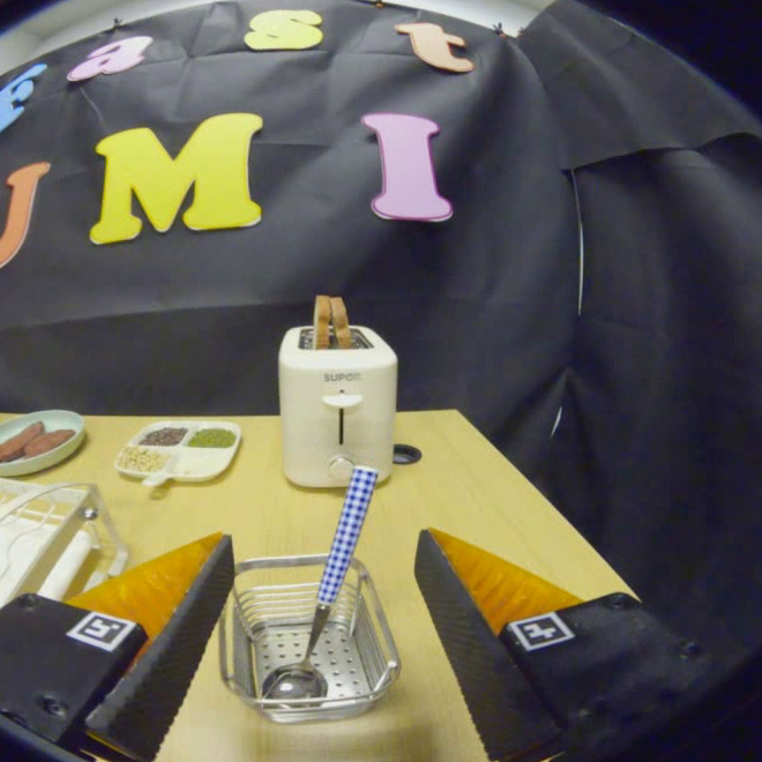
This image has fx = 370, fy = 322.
The width of the white toaster is four inches.
